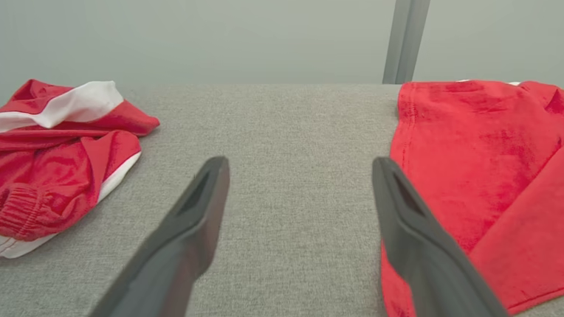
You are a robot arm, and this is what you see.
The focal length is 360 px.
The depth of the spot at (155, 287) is 6.8 centimeters.
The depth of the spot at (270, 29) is 72.2 centimeters.
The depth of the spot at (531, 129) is 30.3 centimeters.
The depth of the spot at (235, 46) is 73.6 centimeters.
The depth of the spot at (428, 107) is 35.8 centimeters.
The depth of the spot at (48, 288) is 21.4 centimeters.
